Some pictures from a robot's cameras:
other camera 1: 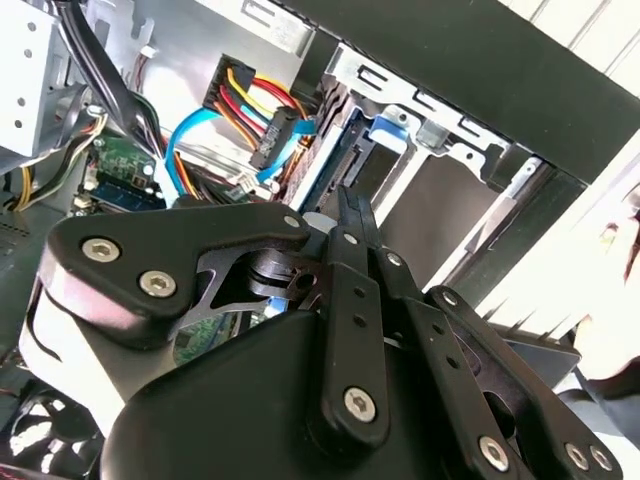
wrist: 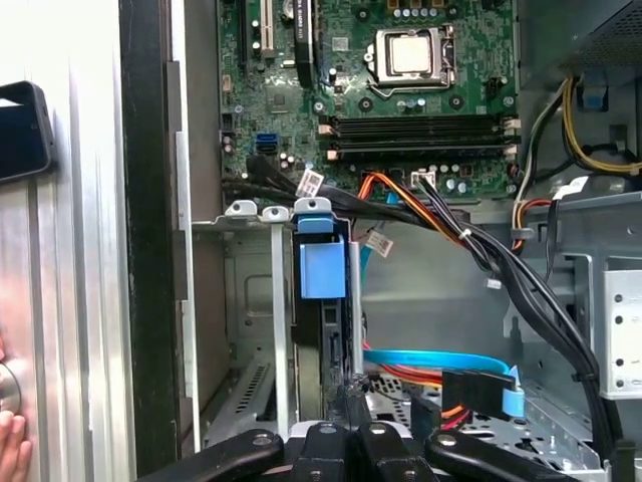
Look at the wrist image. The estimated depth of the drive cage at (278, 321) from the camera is 0.192 m.
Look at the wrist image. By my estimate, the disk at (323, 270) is 0.189 m from the camera.
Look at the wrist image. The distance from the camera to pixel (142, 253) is 0.172 m.
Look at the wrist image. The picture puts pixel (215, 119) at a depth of 0.315 m.
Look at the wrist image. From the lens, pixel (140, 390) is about 0.172 m away.
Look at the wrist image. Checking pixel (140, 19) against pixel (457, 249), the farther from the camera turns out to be pixel (457, 249).
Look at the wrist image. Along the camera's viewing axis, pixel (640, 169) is 0.282 m out.
